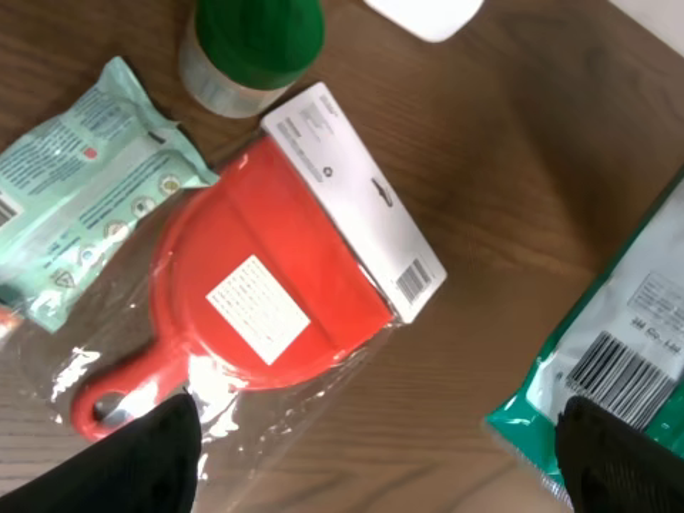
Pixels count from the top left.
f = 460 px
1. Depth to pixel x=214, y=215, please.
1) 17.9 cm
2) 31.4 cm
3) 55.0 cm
2
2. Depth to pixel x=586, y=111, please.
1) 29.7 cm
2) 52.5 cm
2
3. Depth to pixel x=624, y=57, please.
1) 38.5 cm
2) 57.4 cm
2
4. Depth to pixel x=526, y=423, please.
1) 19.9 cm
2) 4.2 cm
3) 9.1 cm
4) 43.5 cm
1
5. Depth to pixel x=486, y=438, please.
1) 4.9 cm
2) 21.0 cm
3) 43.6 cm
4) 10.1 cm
3
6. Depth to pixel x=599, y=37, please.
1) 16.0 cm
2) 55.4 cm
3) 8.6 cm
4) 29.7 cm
2
